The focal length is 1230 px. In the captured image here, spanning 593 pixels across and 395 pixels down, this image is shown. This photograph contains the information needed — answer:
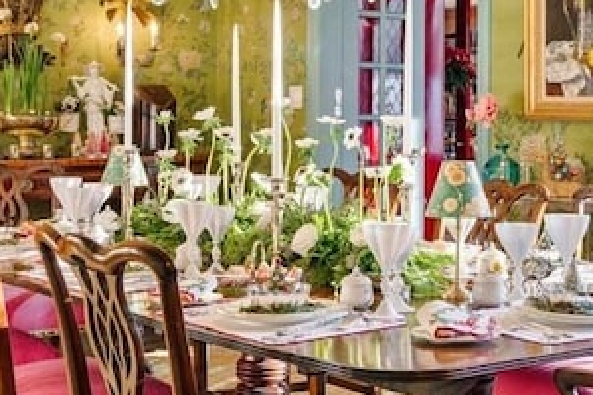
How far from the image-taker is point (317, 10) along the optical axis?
639cm

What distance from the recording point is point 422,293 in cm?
281

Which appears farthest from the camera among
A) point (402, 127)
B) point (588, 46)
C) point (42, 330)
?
point (588, 46)

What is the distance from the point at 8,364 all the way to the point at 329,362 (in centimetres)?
90

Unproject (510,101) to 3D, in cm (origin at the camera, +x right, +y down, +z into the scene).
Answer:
(93, -41, 527)

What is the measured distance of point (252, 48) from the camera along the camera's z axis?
268 inches

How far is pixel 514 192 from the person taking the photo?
12.3 ft

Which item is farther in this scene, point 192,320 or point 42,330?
point 42,330

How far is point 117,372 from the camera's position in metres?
2.23

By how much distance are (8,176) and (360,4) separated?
2480mm

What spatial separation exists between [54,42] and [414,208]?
3.87m

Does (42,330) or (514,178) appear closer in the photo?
(42,330)

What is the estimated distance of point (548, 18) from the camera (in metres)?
5.05

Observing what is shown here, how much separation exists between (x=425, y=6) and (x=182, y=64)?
1.41m

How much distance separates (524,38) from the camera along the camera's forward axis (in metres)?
5.15

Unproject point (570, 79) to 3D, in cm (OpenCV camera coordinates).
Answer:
(112, -48, 497)

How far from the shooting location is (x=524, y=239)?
2652 millimetres

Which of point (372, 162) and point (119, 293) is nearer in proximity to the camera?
point (119, 293)

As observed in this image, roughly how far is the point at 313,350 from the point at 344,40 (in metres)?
4.44

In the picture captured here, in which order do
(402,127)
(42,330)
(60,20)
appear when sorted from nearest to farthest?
1. (402,127)
2. (42,330)
3. (60,20)

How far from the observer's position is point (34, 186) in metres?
5.98

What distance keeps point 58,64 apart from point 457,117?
2760 mm

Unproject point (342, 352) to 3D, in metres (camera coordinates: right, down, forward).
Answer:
(0.08, 0.27, 2.17)
